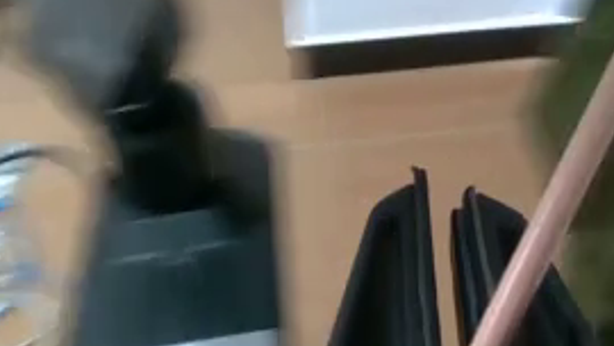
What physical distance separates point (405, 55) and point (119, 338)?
57.96 inches

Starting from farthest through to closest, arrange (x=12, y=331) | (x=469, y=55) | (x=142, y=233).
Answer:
(x=469, y=55), (x=12, y=331), (x=142, y=233)

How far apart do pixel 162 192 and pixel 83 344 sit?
116mm

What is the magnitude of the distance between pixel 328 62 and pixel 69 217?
0.720m

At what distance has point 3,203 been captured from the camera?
5.166 feet

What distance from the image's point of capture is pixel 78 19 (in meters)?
0.420

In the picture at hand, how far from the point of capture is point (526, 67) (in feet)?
5.715

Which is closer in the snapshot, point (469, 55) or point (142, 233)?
point (142, 233)

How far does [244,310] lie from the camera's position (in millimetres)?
468

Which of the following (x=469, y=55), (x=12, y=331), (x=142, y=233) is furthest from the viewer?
(x=469, y=55)

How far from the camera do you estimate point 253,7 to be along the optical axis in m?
2.166

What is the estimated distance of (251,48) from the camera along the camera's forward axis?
201.2 cm

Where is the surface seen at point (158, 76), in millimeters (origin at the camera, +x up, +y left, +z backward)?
(57, 89, -469)

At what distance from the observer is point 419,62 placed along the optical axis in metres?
1.843

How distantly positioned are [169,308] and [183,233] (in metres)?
0.065

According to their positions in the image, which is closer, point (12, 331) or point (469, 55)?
point (12, 331)

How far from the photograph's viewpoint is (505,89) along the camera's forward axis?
5.568 feet

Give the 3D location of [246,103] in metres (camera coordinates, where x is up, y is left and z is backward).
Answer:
(0.164, 0.140, -1.846)

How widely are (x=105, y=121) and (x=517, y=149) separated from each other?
1.213 metres

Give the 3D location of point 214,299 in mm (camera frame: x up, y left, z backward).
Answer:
(-81, 58, -478)

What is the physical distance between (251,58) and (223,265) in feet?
5.015

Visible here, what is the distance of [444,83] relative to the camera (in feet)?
5.766
